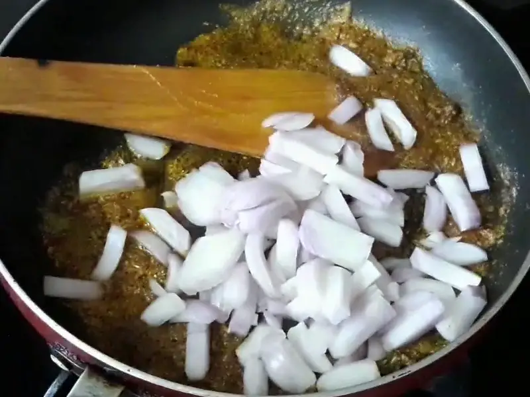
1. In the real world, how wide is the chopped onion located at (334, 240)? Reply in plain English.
It measures about 1.6 cm.
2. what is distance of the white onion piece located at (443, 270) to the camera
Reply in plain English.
The depth is 44.1 cm.
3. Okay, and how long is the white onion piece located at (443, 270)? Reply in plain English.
About 3.2 cm, I think.
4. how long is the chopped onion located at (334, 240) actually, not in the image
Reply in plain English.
Around 3.2 cm long.
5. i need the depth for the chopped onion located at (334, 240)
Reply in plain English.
Depth: 43.6 cm.
